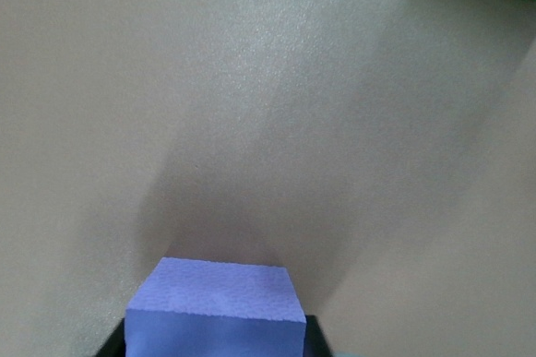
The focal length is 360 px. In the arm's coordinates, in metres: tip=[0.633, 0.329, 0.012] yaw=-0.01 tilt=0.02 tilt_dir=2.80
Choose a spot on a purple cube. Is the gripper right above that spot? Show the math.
Purple cube: pixel (212, 340)
Spot straight below the gripper: (219, 328)
Gap right in the image ≈ 0.001 m
Gap up in the image ≈ 0.019 m, ignoring height (the point only appears below the landing spot because of the viewpoint)
Image right, in the arm's axes = (cos(yaw), sin(yaw)) = (cos(-0.01), sin(-0.01)) = (1.000, -0.010)
Image up, in the arm's axes = (-sin(yaw), cos(yaw)) = (0.010, 1.000)
Move = gap right × image right + gap up × image up = 0.001 × (1.000, -0.010) + 0.019 × (0.010, 1.000) = (0.001, 0.019) m
New position = tip + move = (0.633, 0.329) + (0.001, 0.019) = (0.634, 0.348) m
Length of the move = √(0.001² + 0.019²) = 0.019 m
Lined up (within 0.02 m)? 0.019 < 0.02, so yes
